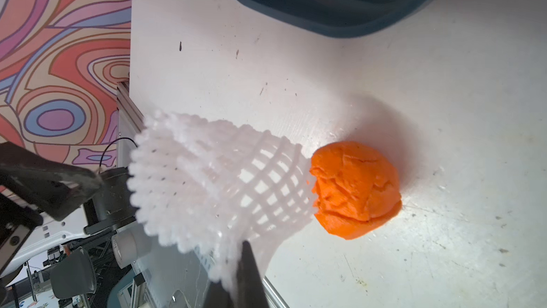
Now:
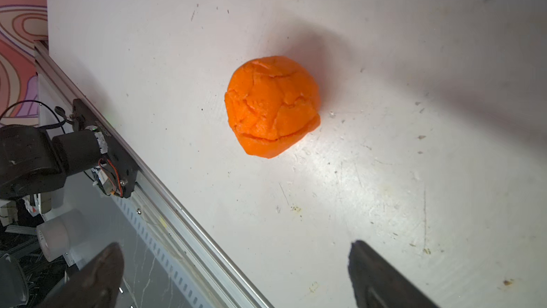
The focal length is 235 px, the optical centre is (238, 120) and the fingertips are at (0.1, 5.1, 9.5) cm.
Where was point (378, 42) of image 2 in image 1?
[453, 152]
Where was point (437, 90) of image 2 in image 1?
[521, 211]
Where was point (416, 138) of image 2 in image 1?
[497, 250]
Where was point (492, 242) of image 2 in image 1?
out of view
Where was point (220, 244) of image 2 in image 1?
[280, 293]
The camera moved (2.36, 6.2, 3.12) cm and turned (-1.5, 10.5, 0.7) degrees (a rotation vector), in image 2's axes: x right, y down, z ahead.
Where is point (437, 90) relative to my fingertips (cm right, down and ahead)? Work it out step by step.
In image 1: (521, 211)
Lens distortion: small, but non-square pixels can throw off triangulation
Depth by eye ≈ 14.2 cm
Right of the camera = (x - centre x) * depth / focal length = (437 - 238) * 14.2 / 235 = 12.0 cm
Down from the camera = (y - centre y) * depth / focal length = (90 - 120) * 14.2 / 235 = -1.8 cm
Offset = (right, down, depth) - fingertips = (12.0, -1.8, 14.2) - (0.1, 5.1, 9.5) = (11.9, -6.9, 4.7) cm
Between the fingers? no
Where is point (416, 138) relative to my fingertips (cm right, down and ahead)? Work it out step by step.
In image 1: (497, 250)
Lens distortion: small, but non-square pixels can throw off triangulation
Depth by eye ≈ 15.3 cm
Right of the camera = (x - centre x) * depth / focal length = (416 - 238) * 15.3 / 235 = 11.6 cm
Down from the camera = (y - centre y) * depth / focal length = (138 - 120) * 15.3 / 235 = 1.2 cm
Offset = (right, down, depth) - fingertips = (11.6, 1.2, 15.3) - (0.1, 5.1, 9.5) = (11.5, -3.9, 5.8) cm
Between the fingers? no
